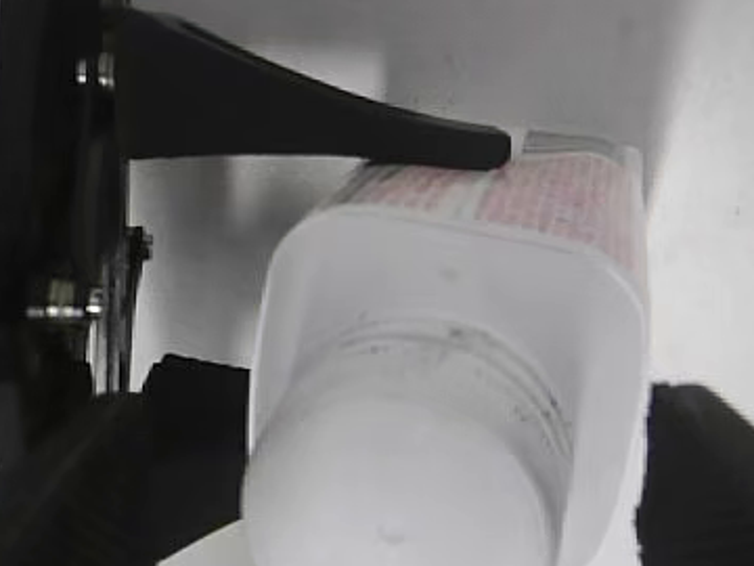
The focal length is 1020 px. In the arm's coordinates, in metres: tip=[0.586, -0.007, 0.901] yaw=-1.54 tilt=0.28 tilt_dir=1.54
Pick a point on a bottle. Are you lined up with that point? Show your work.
Bottle: pixel (449, 376)
Where the gripper would land: (399, 464)
Offset right in the image ≈ 0.004 m
Offset up in the image ≈ 0.010 m
Image right, in the arm's axes = (cos(yaw), sin(yaw)) = (cos(-1.54), sin(-1.54)) = (0.031, -1.000)
Image up, in the arm's axes = (-sin(yaw), cos(yaw)) = (1.000, 0.031)
Move = offset right · image right + offset up · image up = 0.004 · (0.031, -1.000) + 0.010 · (1.000, 0.031) = (0.010, -0.004) m
Goal = tip + move = (0.586, -0.007) + (0.010, -0.004) = (0.596, -0.011) m
Distance to move = √(0.010² + (-0.004)²) = 0.011 m
Lined up (within 0.02 m)? 0.011 < 0.02, so yes
